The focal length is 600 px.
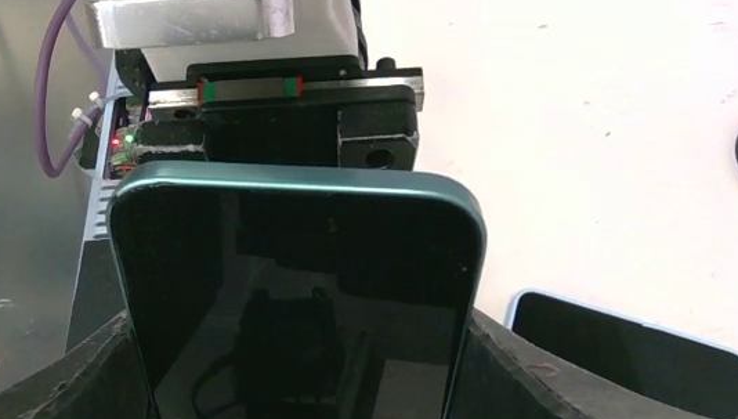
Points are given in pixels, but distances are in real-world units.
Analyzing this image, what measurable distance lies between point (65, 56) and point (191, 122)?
1.436 feet

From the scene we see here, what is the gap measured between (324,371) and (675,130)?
47.6cm

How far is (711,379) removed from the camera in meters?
0.389

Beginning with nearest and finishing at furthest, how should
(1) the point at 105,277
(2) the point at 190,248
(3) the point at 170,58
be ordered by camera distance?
1. (2) the point at 190,248
2. (3) the point at 170,58
3. (1) the point at 105,277

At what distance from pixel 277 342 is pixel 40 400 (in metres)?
0.050

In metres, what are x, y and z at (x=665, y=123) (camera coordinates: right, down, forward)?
(0.240, -0.069, 0.519)

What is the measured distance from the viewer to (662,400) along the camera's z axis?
379 mm

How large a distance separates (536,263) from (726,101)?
0.242m

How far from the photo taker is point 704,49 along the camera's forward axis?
57.2 cm

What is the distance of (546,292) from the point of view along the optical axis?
1.367ft

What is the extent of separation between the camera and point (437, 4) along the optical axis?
583mm

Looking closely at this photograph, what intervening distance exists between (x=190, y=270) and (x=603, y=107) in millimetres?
480

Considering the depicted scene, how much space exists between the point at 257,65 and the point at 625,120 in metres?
0.428

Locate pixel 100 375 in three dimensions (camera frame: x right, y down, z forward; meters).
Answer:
(-0.049, 0.030, 0.101)

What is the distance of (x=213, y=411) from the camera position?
0.427 ft

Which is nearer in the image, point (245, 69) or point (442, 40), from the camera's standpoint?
point (245, 69)

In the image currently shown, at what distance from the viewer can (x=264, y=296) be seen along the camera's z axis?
11.6 cm

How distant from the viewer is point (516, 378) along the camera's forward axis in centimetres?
9.9

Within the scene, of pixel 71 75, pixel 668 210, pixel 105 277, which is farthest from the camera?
pixel 71 75

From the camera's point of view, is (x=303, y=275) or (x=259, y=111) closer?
(x=303, y=275)

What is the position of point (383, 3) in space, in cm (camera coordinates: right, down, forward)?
(1.2, -19.4, 58.0)

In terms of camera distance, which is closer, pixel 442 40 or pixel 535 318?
pixel 535 318

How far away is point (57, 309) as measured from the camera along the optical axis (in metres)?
0.388
